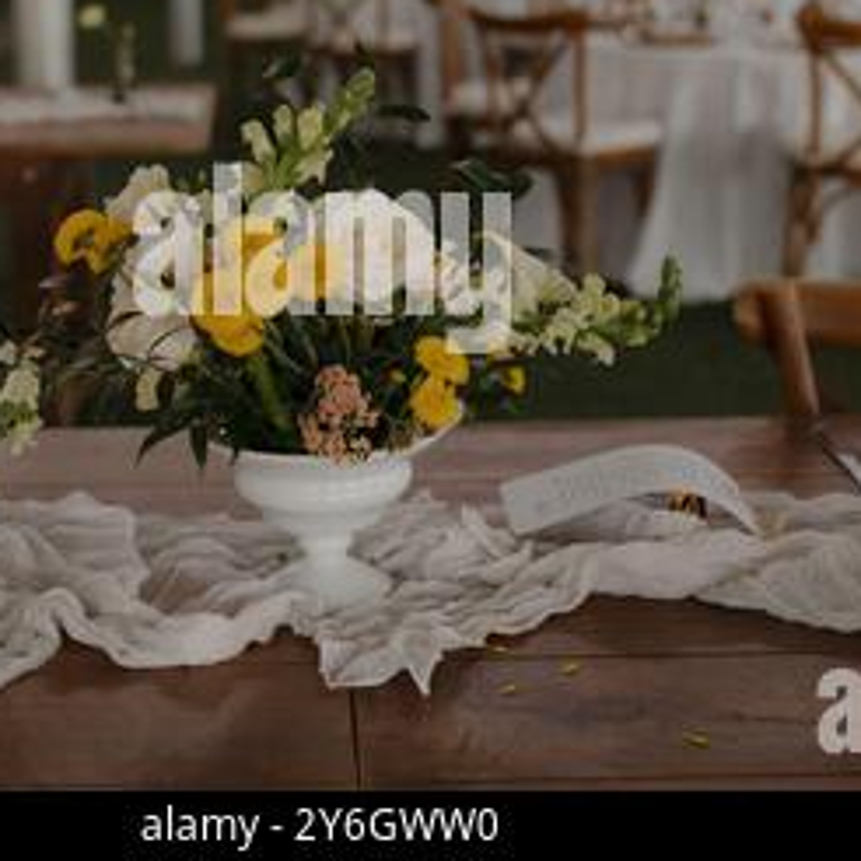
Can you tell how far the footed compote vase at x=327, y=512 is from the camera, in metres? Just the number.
2.080
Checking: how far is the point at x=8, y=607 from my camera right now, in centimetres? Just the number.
210.3
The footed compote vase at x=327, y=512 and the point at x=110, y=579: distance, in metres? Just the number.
0.155
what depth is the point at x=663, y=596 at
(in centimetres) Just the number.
214.0
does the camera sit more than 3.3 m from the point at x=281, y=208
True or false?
false
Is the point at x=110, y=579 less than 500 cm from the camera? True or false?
true
